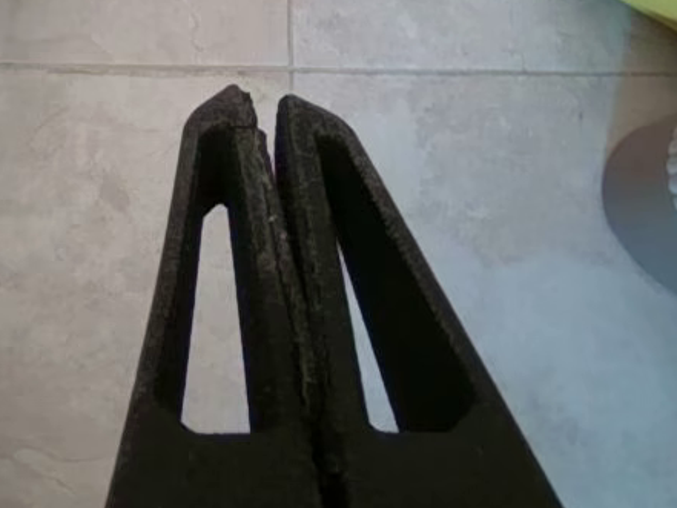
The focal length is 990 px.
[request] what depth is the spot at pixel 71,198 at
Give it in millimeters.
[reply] 630 mm
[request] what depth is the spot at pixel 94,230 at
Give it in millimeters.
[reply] 632 mm
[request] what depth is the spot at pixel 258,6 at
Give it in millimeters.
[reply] 660 mm
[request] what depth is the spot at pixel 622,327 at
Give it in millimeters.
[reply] 689 mm
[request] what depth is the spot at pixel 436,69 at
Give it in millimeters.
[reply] 677 mm
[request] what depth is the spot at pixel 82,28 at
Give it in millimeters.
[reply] 638 mm
